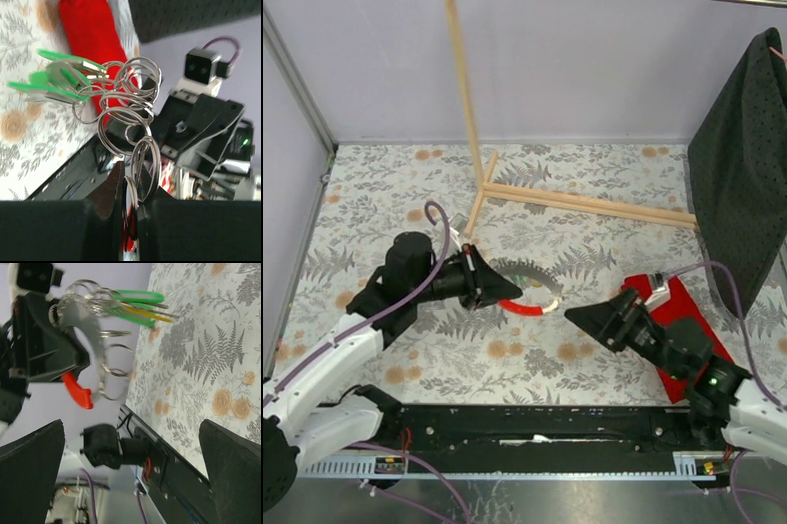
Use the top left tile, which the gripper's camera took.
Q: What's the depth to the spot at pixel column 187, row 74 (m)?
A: roughly 0.338 m
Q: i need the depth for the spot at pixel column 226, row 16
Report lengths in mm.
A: roughly 456 mm
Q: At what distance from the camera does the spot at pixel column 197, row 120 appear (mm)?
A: roughly 294 mm
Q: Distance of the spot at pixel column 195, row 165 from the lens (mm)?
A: roughly 267 mm
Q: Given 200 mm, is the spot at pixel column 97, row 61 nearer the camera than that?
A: no
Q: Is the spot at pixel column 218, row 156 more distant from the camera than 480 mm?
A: no
